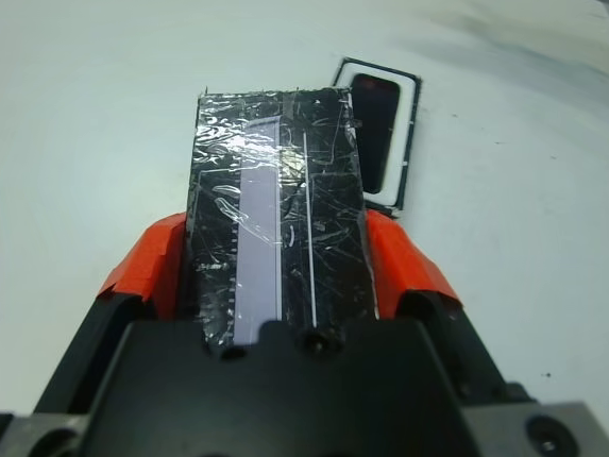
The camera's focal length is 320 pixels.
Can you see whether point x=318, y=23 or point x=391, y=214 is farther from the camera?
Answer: point x=318, y=23
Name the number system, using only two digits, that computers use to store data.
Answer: Binary
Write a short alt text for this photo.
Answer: A gripper holds a shiny black rectangular object above a pale surface.
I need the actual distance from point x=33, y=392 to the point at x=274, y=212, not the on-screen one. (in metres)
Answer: about 0.111 meters
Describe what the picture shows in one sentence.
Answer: A gripper with two coloured fingertips grasps a dark, glossy, plastic-wrapped rectangular object, with a smaller white-framed dark item lying behind it on a light surface.
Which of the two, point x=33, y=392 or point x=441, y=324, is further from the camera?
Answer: point x=33, y=392
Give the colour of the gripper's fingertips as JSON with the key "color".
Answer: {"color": "orange-red"}
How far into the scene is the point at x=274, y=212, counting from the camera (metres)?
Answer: about 0.112 meters
